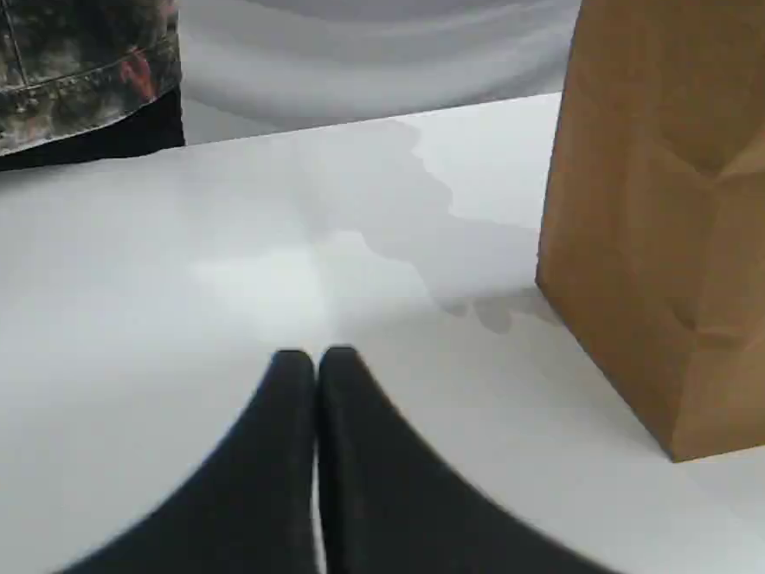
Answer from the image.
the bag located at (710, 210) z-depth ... 27.7cm
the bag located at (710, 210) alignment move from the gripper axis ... right: 14.3cm and down: 2.3cm
